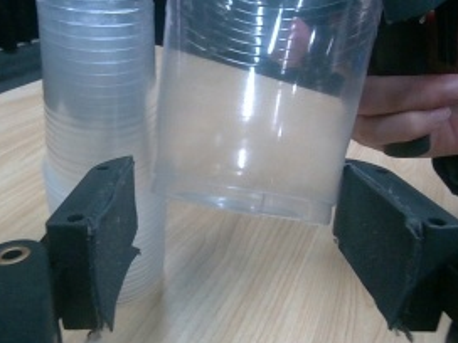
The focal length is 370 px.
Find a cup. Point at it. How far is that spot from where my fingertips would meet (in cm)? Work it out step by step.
Where the fingertips would meet: at (234, 197), depth ≈ 11.4 cm
Cup: at (263, 98), depth ≈ 10.4 cm
Ahead = object depth − fingertip depth = 10.4 − 11.4 = -1.0 cm
Right of the fingertips ≈ 0.7 cm
Down from the fingertips ≈ -2.9 cm
Straight-line distance = √(ahead² + right² + down²) = √((-1.0)² + 0.7² + (-2.9)²) = 3.1 cm
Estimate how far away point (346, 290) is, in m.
0.267
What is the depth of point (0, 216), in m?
0.295
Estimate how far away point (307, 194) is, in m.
0.098
